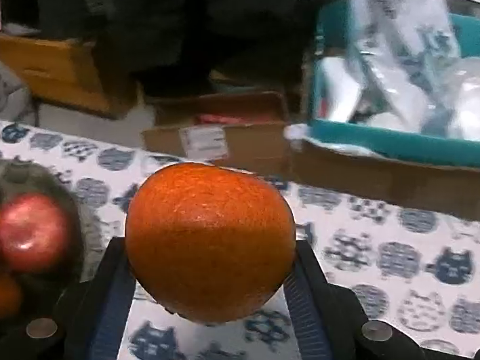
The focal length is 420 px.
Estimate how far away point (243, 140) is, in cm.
74.5
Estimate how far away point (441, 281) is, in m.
0.314
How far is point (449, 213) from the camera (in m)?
0.530
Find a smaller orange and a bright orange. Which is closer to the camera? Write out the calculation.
Smaller orange: pixel (1, 300), depth ≈ 31.5 cm
Bright orange: pixel (209, 235), depth ≈ 9.8 cm
Comparison: 9.8 < 31.5
Answer: bright orange
